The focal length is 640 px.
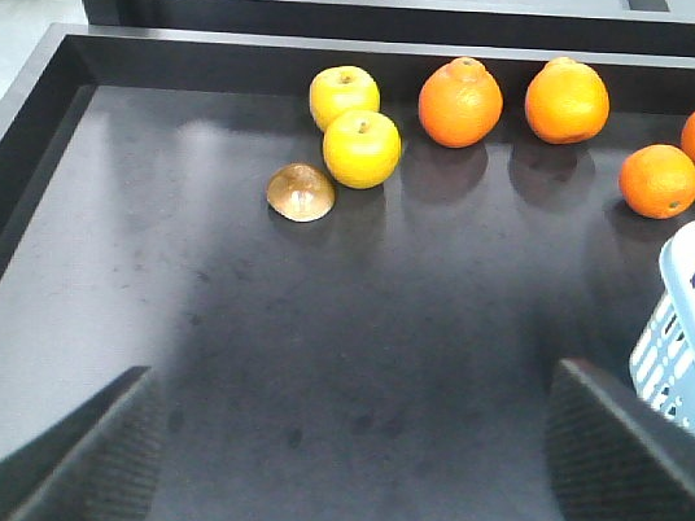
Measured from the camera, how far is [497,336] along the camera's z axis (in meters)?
0.57

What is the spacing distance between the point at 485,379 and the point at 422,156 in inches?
11.23

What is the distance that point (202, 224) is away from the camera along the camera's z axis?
63.6cm

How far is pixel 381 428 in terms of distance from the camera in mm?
505

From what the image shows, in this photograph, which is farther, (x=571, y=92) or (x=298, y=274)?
(x=571, y=92)

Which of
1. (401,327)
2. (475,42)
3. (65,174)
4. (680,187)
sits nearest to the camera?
(401,327)

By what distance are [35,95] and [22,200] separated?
0.11 meters

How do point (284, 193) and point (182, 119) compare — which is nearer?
point (284, 193)

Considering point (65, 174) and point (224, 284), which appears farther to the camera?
point (65, 174)

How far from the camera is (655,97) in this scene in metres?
0.77

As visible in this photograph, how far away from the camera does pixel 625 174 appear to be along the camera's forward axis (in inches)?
25.72

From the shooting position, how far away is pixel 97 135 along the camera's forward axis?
0.71m

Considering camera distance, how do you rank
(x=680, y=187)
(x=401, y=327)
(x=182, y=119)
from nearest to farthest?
1. (x=401, y=327)
2. (x=680, y=187)
3. (x=182, y=119)

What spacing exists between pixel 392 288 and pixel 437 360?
0.278 ft

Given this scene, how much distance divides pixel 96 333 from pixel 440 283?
30.5 centimetres

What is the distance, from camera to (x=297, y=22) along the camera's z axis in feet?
2.69

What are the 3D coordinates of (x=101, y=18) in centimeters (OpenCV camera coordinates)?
(-28.2, -27.8, 74.4)

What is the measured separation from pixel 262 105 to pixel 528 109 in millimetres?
309

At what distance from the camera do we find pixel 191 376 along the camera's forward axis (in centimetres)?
52.7

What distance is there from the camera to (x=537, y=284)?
607 mm

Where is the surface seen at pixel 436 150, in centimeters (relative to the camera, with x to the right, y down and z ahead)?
(10.1, -12.5, 72.7)

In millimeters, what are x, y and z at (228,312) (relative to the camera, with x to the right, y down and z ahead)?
(-104, 46, 569)

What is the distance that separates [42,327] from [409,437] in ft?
1.05
